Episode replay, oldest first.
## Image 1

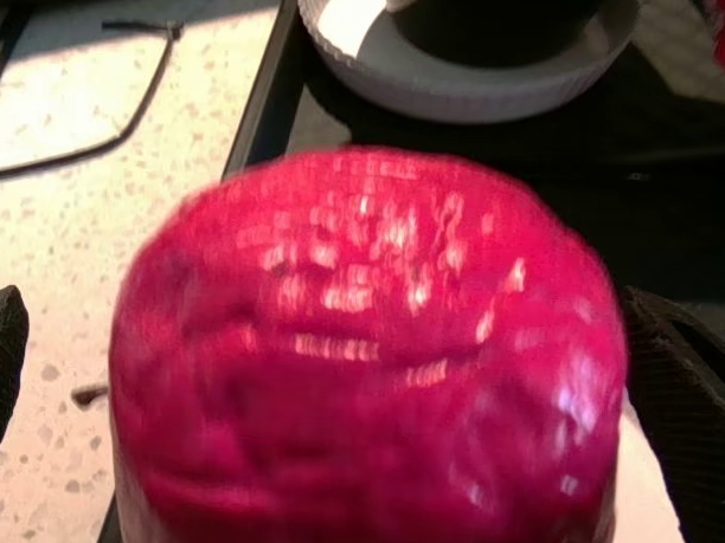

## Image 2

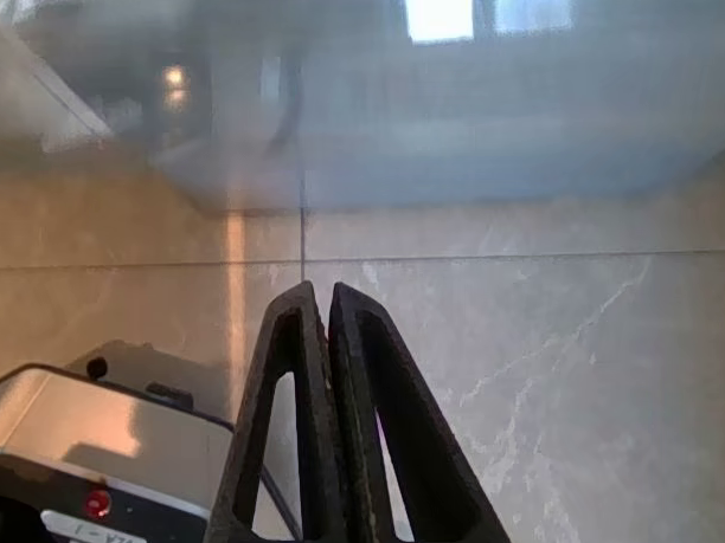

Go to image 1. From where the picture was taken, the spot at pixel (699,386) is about 4.0 inches away.
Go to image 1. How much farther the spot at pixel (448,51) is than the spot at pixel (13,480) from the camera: 4.6 inches.
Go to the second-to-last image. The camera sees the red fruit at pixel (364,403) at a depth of 3.4 inches.
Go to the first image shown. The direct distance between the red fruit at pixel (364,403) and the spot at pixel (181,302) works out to 1.1 inches.
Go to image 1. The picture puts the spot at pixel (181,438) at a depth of 3.6 inches.
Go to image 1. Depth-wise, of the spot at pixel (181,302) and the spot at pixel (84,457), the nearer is the spot at pixel (181,302).
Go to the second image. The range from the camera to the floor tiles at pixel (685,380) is 41.5 inches.
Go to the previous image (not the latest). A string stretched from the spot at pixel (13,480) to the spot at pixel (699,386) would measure 5.5 inches.
